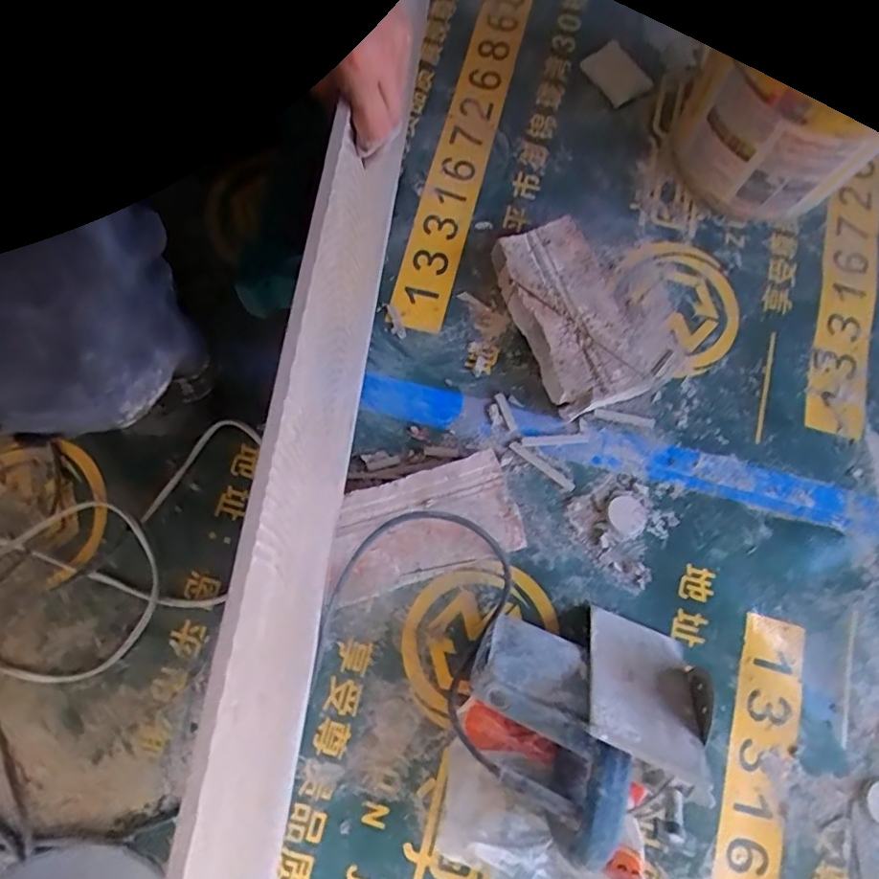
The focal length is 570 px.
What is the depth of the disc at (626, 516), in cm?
61.1
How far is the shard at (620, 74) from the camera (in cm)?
72.8
